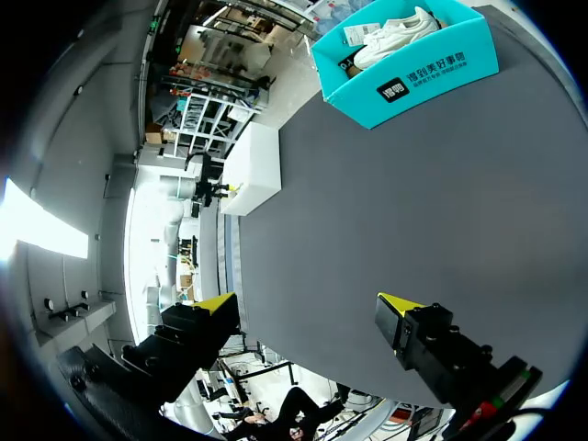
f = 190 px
The camera is separated from the white box @ (253, 169) by 25.9 inches.
The z-distance from the camera to the surface at (350, 157) is 18.8 inches.
The estimated depth of the surface at (188, 115) from the camera is 108.0 inches.
Measured from the camera, the surface at (280, 383) is 81.7 inches away.
The surface at (457, 237) sits 10.6 inches from the camera.
